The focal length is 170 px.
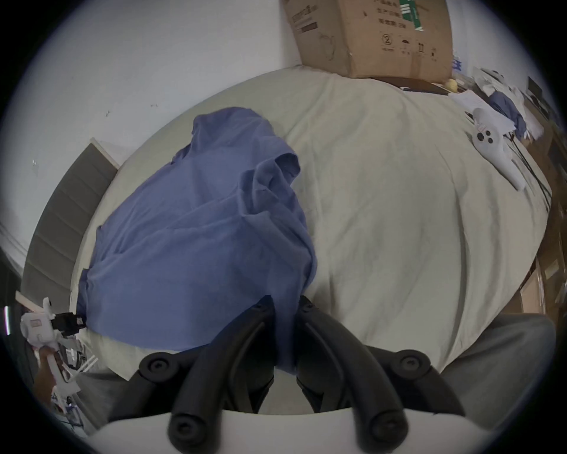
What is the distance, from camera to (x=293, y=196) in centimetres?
14.4

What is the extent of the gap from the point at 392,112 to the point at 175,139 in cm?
58.6

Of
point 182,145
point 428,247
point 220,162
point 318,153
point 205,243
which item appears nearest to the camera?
point 428,247

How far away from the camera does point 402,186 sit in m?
0.137

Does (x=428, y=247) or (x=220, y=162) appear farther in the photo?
(x=220, y=162)

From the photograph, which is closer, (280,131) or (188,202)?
(188,202)

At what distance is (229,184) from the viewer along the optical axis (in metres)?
0.195

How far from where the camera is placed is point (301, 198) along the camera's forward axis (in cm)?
16.2

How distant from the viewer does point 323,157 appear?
18.1cm

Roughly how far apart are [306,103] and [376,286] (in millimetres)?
335

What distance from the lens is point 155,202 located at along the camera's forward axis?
235 millimetres

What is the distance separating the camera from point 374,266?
0.374 feet

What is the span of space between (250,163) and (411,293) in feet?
0.709

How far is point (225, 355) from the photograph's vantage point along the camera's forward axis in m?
0.051

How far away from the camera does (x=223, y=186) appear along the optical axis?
19.7 centimetres

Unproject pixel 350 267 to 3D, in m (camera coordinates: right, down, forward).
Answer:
(0.052, 0.031, 0.119)

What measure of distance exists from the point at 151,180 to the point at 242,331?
0.369m

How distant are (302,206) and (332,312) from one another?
9.6 centimetres

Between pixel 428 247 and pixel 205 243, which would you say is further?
pixel 205 243

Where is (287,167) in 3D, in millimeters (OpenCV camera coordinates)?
(4, -62, 167)

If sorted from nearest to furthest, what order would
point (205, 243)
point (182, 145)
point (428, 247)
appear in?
point (428, 247), point (205, 243), point (182, 145)

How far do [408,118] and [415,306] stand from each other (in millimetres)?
280

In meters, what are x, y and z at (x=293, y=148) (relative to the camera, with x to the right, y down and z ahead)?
(0.014, -0.102, 0.202)
